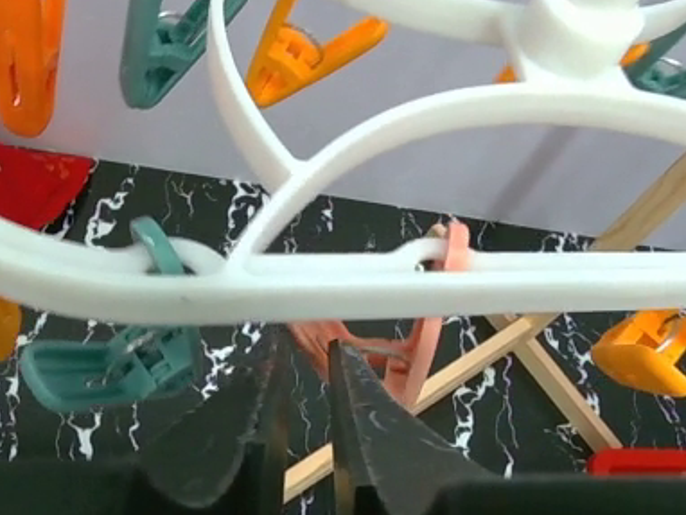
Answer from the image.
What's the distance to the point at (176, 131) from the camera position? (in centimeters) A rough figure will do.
About 65 centimeters
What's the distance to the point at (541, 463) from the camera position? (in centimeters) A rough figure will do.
About 63 centimeters
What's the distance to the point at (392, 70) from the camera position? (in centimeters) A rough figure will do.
About 59 centimeters
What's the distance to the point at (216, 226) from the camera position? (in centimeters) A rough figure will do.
About 67 centimeters
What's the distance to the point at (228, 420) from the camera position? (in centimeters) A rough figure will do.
About 9 centimeters
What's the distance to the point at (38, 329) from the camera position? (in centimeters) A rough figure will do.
About 56 centimeters
